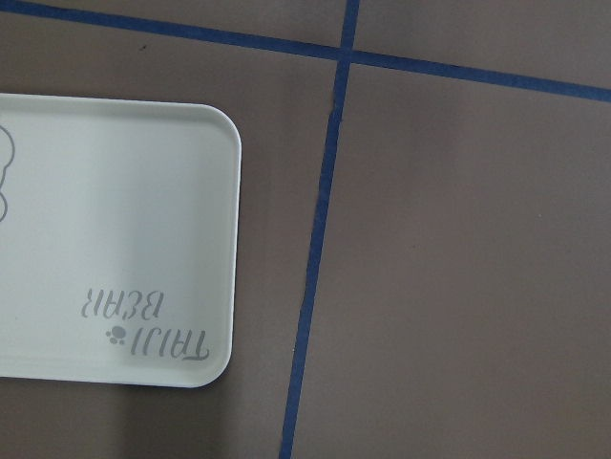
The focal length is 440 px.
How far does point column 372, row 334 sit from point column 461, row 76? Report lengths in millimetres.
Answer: 221
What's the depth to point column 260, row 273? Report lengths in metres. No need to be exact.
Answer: 0.36
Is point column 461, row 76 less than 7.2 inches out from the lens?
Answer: nope
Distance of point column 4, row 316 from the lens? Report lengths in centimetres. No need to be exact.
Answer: 36
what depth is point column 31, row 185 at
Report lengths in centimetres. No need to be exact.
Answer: 35
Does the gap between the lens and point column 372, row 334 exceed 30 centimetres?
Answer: yep
